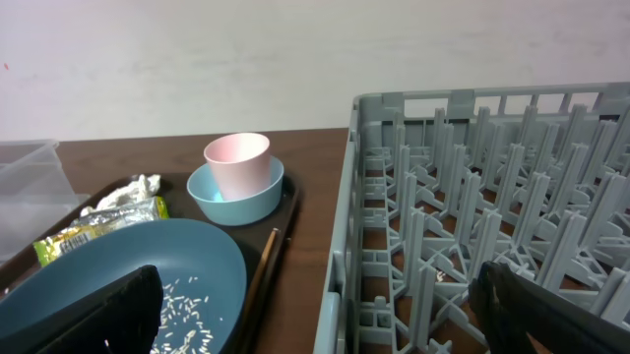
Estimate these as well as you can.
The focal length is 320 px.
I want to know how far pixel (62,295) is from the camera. 29 centimeters
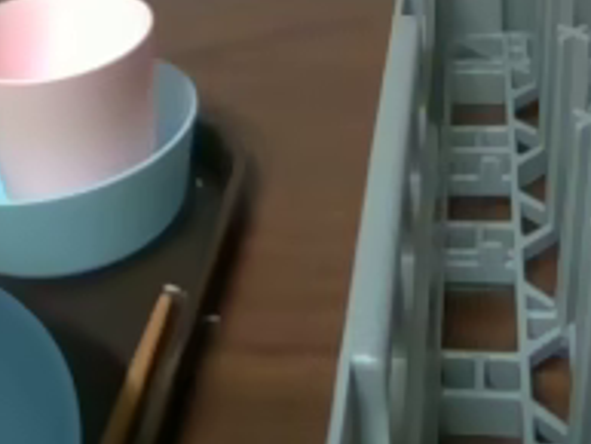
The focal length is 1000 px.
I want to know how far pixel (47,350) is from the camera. 28 centimeters
